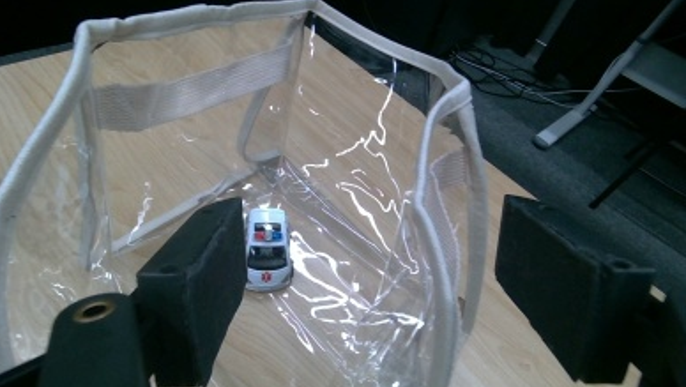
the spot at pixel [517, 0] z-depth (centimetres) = 178.7
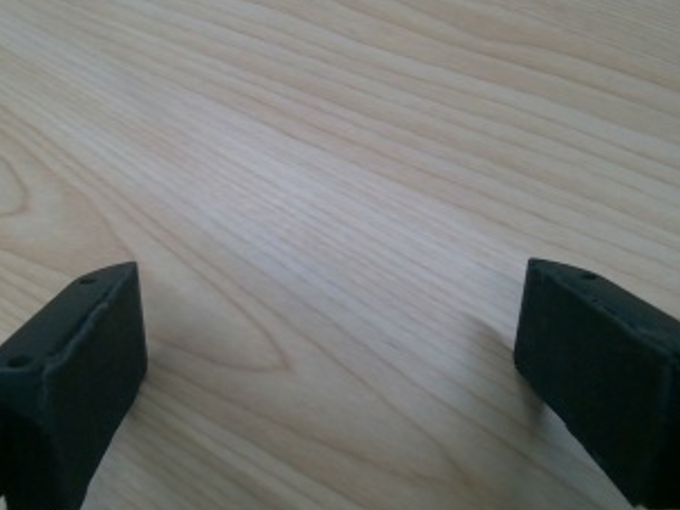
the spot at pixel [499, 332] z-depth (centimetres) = 11.2
